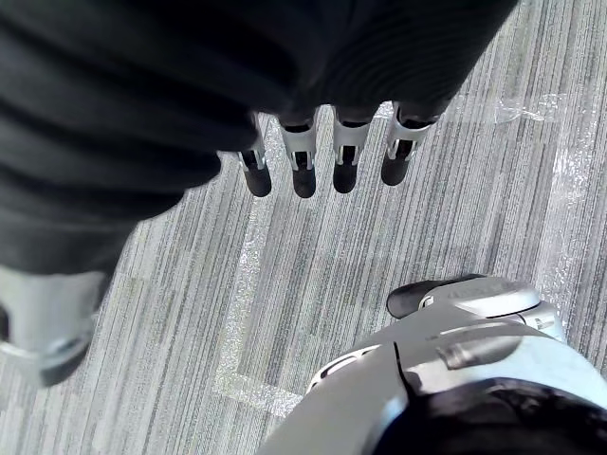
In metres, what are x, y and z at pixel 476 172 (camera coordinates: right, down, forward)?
(0.328, -0.122, 0.517)

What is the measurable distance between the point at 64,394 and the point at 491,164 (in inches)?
45.23

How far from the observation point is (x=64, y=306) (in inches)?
3.40

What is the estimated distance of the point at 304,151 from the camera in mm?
147

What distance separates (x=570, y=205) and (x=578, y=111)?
16.7cm

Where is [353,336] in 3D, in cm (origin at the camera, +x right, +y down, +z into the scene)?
(11.1, 19.1, 55.5)

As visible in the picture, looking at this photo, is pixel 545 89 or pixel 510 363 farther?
pixel 545 89

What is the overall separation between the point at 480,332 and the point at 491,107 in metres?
0.523

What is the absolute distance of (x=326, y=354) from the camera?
22.39 inches

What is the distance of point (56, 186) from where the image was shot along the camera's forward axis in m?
0.060

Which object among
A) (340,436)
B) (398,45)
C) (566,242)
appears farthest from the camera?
(566,242)

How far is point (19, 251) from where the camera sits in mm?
71

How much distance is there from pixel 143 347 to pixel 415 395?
0.724 meters

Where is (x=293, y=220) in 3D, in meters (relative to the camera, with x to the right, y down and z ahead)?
(-0.006, -0.039, 0.604)

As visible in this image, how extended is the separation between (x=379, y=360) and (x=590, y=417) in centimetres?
9.3

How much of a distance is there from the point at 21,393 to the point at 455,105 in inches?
52.06

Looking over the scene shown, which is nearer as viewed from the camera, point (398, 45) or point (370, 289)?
point (398, 45)

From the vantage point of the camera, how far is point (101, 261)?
8.2 centimetres

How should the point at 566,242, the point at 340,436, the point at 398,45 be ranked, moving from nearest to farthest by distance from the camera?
the point at 398,45, the point at 340,436, the point at 566,242

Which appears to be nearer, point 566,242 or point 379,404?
point 379,404

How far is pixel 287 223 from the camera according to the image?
1.992 ft

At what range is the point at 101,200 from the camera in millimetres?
66

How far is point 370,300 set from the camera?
550 mm
